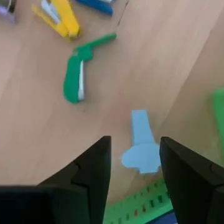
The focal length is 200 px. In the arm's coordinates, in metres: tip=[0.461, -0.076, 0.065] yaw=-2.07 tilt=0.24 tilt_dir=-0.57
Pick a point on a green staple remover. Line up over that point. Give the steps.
Green staple remover: pixel (76, 71)
Spot straight below the gripper: (129, 122)
Gap right in the picture ~ -0.045 m
Gap up in the picture ~ 0.044 m
Picture right, in the arm's axes = (cos(yaw), sin(yaw)) = (cos(-2.07), sin(-2.07)) = (-0.479, -0.878)
Picture up, in the arm's axes = (-sin(yaw), cos(yaw)) = (0.878, -0.479)
Move = gap right * picture right + gap up * picture up = -0.045 * (-0.479, -0.878) + 0.044 * (0.878, -0.479) = (0.060, 0.018) m
New position = tip + move = (0.461, -0.076) + (0.060, 0.018) = (0.521, -0.058) m
Distance to move = sqrt(0.060**2 + 0.018**2) = 0.063 m
Lined up already (within 0.02 m)? 0.063 >= 0.02, so no
